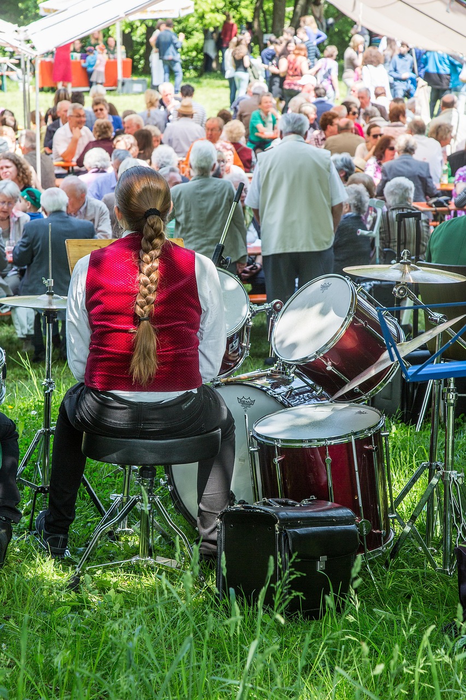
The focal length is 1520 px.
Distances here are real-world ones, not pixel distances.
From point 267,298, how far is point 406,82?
69.1ft

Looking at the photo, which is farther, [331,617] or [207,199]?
[207,199]

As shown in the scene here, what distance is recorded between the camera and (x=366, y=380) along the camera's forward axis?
6.55 m

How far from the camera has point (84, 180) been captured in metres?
14.8

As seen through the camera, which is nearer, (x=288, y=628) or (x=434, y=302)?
(x=288, y=628)

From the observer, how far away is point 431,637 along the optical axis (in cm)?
486

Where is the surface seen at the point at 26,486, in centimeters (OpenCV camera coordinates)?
(-101, 66, 739)

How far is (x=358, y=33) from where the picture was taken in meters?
35.0

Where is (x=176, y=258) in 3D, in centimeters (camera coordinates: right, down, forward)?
(-19, -31, 514)

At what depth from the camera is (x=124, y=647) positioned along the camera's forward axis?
2885mm

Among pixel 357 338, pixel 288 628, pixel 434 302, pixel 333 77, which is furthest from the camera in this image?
pixel 333 77

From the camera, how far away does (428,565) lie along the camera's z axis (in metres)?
5.91

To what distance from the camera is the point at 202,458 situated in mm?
5215

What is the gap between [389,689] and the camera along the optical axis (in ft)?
11.3

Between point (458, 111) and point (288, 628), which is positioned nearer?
point (288, 628)

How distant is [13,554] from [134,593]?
88cm

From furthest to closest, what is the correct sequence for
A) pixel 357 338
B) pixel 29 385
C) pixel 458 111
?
pixel 458 111, pixel 29 385, pixel 357 338

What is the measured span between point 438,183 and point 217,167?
654 centimetres

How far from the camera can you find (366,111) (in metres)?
23.0

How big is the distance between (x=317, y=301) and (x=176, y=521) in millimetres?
1195

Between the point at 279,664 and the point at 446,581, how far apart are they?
1361 millimetres

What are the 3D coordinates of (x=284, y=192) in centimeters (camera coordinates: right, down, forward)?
(38, -114, 1104)

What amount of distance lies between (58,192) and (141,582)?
6.52m
